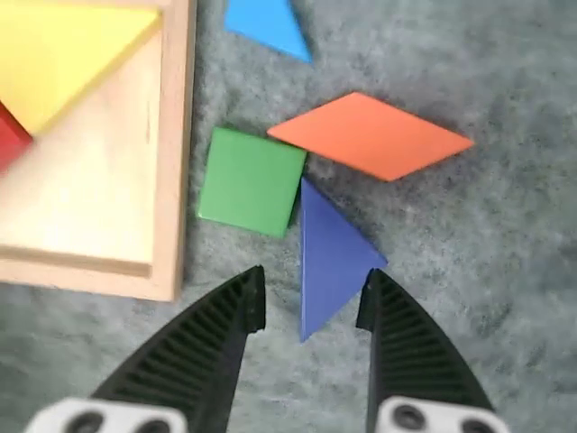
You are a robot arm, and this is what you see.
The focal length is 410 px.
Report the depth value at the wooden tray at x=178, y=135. approximately 15.3 cm
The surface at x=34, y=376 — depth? approximately 18.9 cm
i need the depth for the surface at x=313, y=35 approximately 15.3 cm
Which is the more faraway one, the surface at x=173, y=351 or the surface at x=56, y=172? the surface at x=56, y=172
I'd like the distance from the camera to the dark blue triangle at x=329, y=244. approximately 15.8 cm
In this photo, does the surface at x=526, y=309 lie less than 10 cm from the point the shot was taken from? no
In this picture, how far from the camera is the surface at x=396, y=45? approximately 15.1 cm
